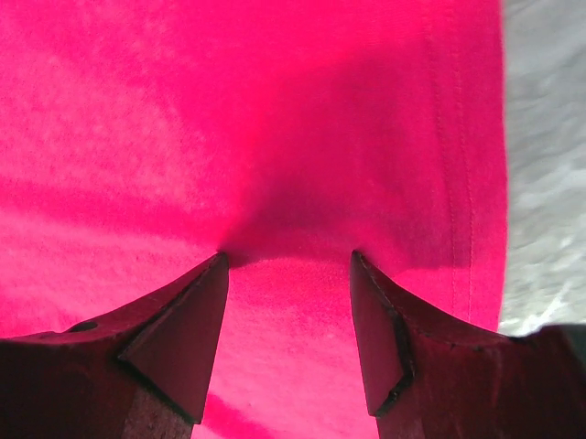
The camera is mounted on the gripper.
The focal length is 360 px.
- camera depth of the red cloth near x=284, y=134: 4.7 inches.
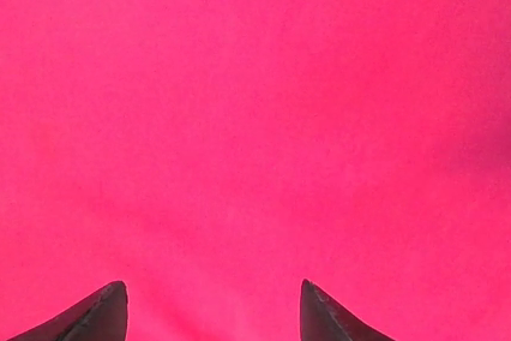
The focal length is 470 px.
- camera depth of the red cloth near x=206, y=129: 9.8 inches.
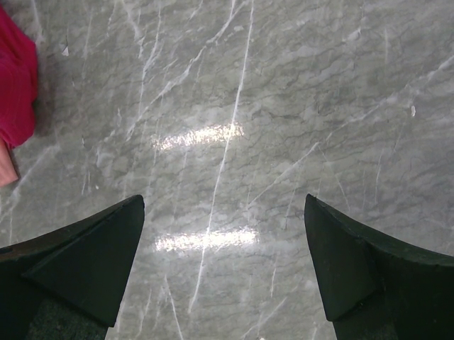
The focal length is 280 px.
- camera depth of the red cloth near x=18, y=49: 12.5 inches.
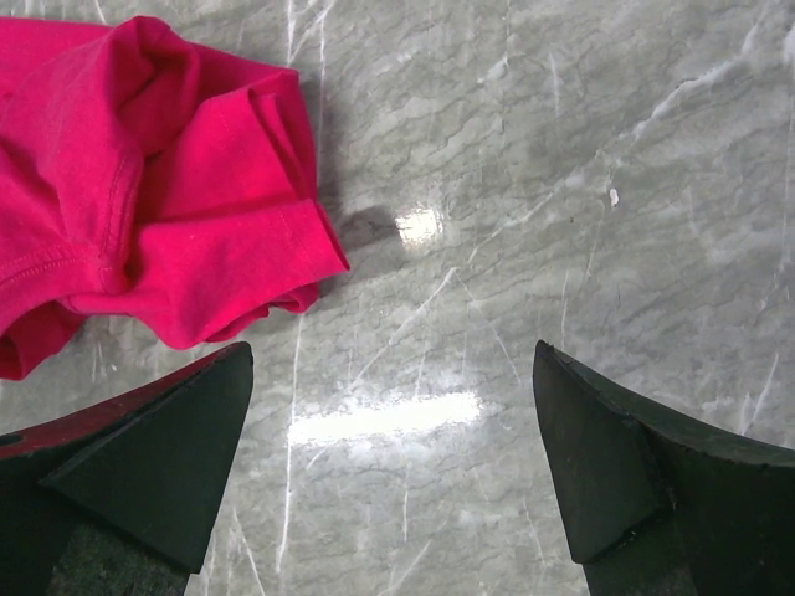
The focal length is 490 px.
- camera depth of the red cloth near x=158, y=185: 9.4 inches.
